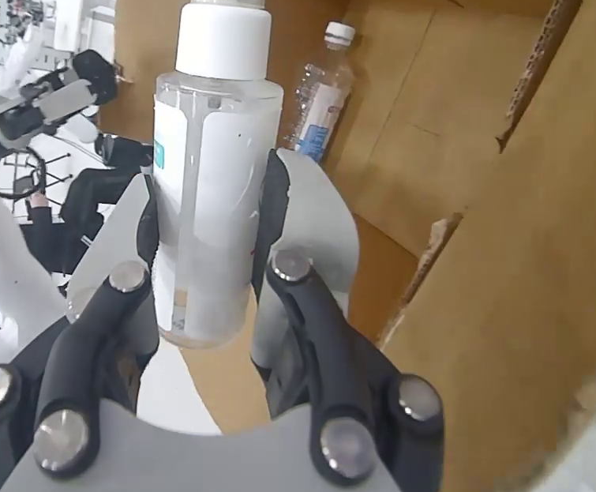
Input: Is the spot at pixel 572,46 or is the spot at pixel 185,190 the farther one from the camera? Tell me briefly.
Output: The spot at pixel 572,46 is the more distant one.
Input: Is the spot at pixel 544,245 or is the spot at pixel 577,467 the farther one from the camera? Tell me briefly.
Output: The spot at pixel 577,467 is the more distant one.
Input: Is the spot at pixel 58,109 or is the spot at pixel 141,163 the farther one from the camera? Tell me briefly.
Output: The spot at pixel 141,163 is the more distant one.
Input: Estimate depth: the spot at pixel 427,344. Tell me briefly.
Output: The depth is 21.0 cm.
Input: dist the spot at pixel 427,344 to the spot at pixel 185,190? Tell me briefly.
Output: Straight line: 15.4 cm.
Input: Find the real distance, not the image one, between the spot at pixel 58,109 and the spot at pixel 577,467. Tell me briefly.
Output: ~48.2 cm
